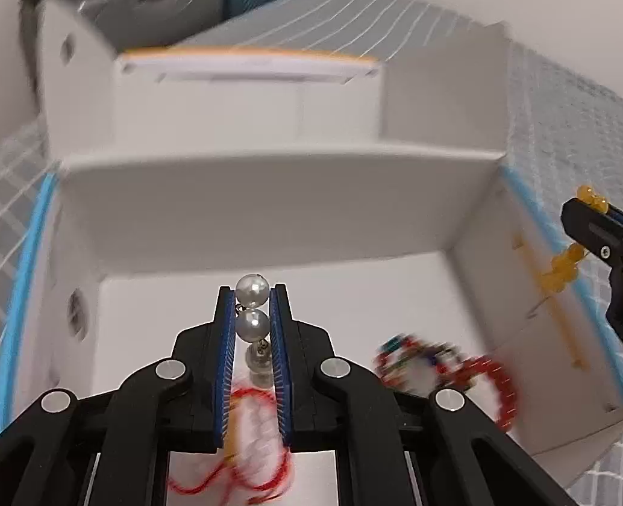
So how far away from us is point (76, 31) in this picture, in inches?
8.2 inches
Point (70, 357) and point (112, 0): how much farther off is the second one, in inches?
11.4 inches
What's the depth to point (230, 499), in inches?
7.8 inches
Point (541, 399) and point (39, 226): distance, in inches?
14.3 inches
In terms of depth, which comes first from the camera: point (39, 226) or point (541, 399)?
point (39, 226)
